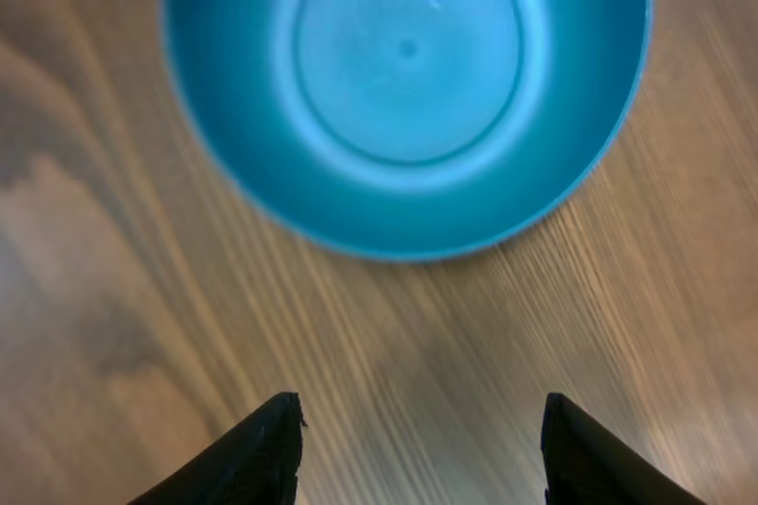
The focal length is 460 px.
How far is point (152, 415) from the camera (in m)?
0.265
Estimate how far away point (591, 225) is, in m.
0.246
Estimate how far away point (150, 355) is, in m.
0.259
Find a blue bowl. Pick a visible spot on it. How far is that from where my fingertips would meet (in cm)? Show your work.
Where the fingertips would meet: pixel (420, 415), depth ≈ 9.5 cm
Blue bowl: pixel (406, 119), depth ≈ 23.8 cm
Forward = object depth - fingertip depth = 23.8 - 9.5 = 14.3 cm
Right of the fingertips ≈ -0.9 cm
Down from the fingertips ≈ -10.4 cm
Total distance = √(forward² + right² + down²) = √(14.3² + (-0.9)² + (-10.4)²) = 17.7 cm
